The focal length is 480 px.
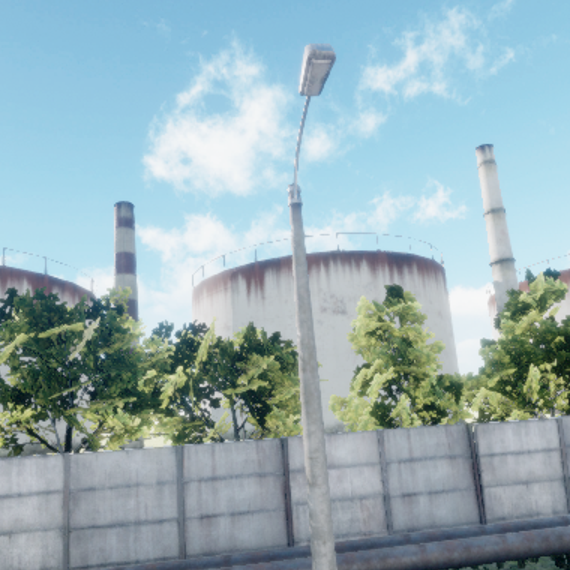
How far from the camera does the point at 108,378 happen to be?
14.5 meters

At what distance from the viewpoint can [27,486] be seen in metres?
11.6

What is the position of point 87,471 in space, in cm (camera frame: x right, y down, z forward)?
(-515, 491, 1187)

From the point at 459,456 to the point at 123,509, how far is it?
9.75 meters

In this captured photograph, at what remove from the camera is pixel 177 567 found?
10073mm

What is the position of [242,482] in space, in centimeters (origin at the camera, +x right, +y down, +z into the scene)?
(-119, 545, 1263)

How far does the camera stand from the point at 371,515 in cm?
1324

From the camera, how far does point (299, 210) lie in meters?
9.85

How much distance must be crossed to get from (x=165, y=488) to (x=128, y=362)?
387 centimetres

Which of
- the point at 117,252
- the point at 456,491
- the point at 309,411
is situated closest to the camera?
the point at 309,411

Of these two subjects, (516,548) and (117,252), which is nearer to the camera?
(516,548)

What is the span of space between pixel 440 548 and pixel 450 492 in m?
3.66

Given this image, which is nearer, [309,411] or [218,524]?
[309,411]

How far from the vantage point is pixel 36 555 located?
11.2 metres

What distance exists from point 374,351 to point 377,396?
1.64 m

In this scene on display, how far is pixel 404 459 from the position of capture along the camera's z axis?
13.9 metres

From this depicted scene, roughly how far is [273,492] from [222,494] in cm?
140

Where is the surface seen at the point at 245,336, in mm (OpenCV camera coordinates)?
(-1431, 1920, 16690)

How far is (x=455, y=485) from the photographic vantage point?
14001mm

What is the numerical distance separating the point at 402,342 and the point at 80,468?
11086 mm

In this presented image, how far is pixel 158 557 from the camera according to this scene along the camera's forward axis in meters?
11.7

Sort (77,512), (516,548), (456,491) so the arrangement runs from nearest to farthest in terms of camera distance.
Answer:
1. (516,548)
2. (77,512)
3. (456,491)
